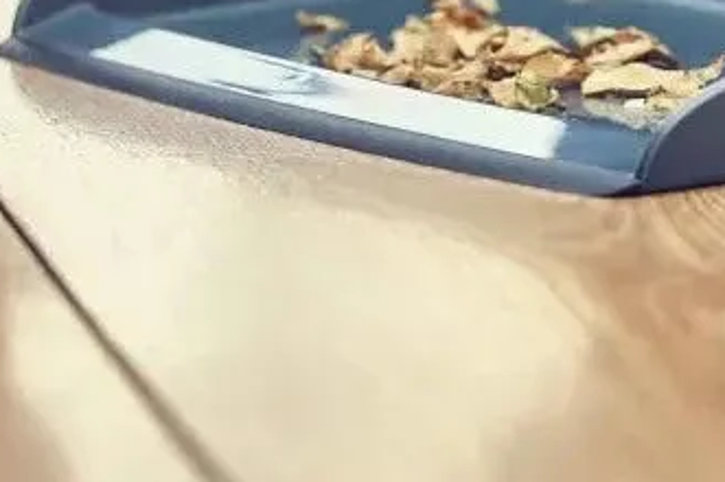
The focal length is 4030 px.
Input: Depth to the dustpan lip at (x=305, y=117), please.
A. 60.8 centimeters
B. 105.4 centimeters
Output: B. 105.4 centimeters
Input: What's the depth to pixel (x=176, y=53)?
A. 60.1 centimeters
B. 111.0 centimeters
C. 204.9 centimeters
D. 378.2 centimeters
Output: B. 111.0 centimeters
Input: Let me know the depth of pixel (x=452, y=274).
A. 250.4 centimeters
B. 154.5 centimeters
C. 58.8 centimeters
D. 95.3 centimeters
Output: D. 95.3 centimeters
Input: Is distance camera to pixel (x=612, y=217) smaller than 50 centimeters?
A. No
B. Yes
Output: A. No
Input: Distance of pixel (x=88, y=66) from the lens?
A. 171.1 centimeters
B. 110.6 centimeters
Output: B. 110.6 centimeters
